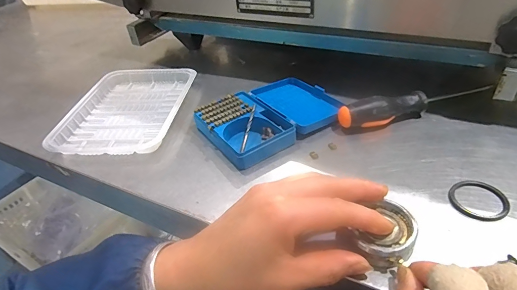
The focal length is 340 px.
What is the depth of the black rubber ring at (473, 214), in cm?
27.3
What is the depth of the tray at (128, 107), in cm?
43.2
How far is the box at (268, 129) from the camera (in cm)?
38.4
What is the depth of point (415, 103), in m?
0.348
